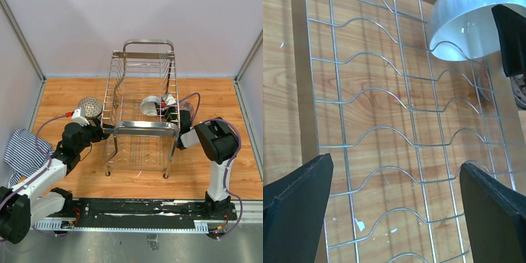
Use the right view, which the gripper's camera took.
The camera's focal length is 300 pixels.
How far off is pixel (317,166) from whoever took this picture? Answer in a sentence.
Pixel (317,166) sits about 5.0 inches away.

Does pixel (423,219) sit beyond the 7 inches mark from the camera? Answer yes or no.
yes

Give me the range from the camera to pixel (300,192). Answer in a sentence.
The camera is 4.0 inches from pixel (300,192).

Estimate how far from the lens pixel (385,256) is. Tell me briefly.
Estimated at 11.8 inches.

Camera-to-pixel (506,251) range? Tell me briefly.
Roughly 3.4 inches from the viewpoint.

